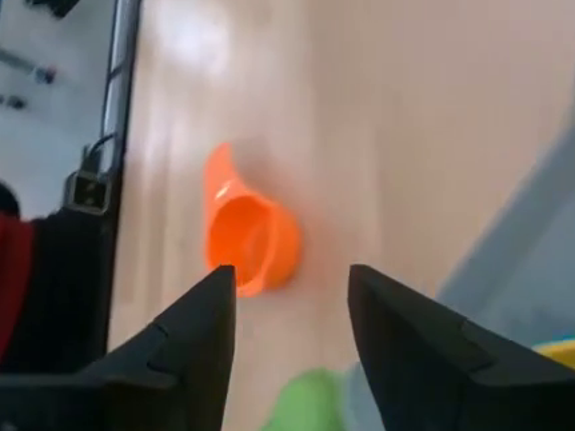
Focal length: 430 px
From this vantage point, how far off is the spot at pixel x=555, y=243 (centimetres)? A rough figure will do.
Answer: 23 centimetres from the camera.
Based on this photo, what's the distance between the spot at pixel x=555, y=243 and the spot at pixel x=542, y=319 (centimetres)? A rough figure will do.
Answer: approx 4 centimetres
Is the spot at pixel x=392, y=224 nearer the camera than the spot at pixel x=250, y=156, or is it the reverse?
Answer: Closer: the spot at pixel x=392, y=224
